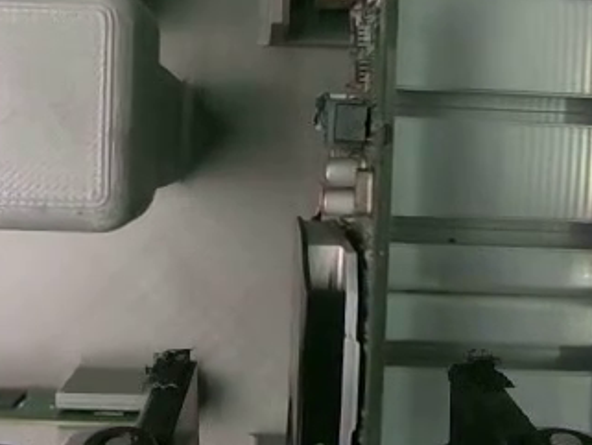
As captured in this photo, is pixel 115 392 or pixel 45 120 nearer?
pixel 45 120

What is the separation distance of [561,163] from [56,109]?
0.186 meters

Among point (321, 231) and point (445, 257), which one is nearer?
point (321, 231)

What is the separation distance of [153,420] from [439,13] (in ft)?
0.512

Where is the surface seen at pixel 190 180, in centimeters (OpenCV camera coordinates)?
(-3.2, -1.3, 22.2)

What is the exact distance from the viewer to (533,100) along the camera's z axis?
227 mm

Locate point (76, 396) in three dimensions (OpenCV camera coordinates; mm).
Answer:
(-61, 48, 204)

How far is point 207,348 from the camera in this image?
0.748 ft

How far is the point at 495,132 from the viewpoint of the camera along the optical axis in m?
0.228

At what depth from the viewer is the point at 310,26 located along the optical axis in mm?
203

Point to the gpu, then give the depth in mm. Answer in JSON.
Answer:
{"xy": [343, 250], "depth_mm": 152}

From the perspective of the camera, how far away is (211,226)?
0.734 ft

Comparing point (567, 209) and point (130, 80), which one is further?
point (567, 209)

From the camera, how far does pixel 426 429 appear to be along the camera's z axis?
0.239m

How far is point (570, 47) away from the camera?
225 millimetres

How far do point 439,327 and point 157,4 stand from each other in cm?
13.4

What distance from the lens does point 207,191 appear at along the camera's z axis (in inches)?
8.75

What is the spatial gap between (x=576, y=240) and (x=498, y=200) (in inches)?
1.10
